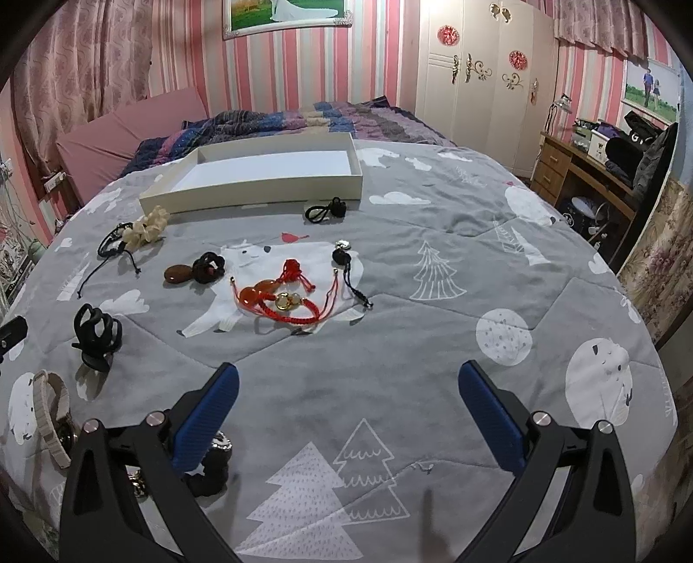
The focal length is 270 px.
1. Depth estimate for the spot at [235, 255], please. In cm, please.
Its depth is about 24.8 cm.
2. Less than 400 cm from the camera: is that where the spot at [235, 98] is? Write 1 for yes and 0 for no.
1
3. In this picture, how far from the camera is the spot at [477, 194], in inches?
The camera is 14.1 in from the spot at [477, 194].
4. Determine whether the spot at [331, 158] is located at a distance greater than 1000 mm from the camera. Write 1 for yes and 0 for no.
0
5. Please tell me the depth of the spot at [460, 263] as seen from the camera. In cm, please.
The spot at [460, 263] sits about 24.8 cm away.
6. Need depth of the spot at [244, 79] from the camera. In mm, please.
Its depth is about 2067 mm.
